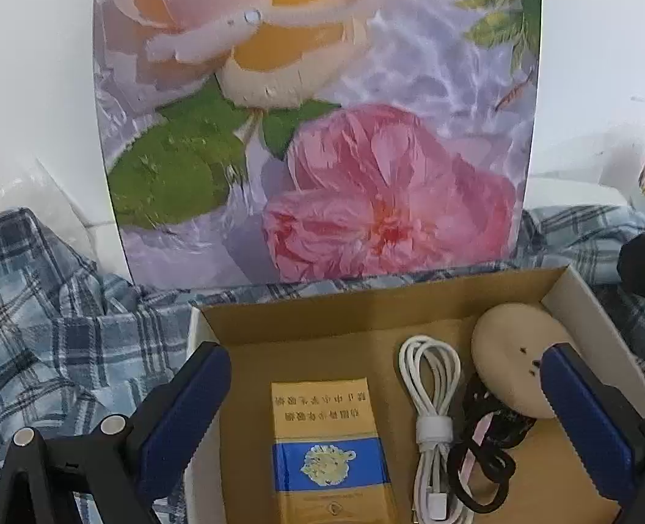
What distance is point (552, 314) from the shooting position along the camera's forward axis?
0.225 m

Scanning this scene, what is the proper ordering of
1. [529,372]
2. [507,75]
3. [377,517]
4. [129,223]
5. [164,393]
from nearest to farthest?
1. [164,393]
2. [377,517]
3. [529,372]
4. [507,75]
5. [129,223]

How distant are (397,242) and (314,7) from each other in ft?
0.531

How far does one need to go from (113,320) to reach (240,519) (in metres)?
0.134

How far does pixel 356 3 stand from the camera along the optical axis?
0.177m

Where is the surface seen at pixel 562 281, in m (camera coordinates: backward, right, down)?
(-0.215, 0.160, 0.015)

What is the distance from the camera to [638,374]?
15.0cm

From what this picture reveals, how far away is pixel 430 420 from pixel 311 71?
0.657 ft

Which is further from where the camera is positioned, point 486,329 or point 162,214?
point 162,214

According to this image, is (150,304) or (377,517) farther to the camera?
(150,304)

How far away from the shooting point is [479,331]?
19.7 cm

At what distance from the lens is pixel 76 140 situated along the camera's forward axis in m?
0.269

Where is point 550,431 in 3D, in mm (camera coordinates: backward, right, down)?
(-173, 127, 102)

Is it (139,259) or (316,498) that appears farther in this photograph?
(139,259)

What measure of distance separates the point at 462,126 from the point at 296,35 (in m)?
0.118

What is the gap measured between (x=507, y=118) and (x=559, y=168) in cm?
22.1

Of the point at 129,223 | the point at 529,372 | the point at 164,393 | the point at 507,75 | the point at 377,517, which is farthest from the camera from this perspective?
the point at 129,223

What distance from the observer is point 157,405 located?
0.274ft

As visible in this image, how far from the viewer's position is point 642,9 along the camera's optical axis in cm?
21.9

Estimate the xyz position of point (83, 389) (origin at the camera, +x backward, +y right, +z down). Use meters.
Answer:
(-0.177, -0.141, 0.074)

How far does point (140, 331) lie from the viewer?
0.210 m

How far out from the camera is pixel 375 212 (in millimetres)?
242

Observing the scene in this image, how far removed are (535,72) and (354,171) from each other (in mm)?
142
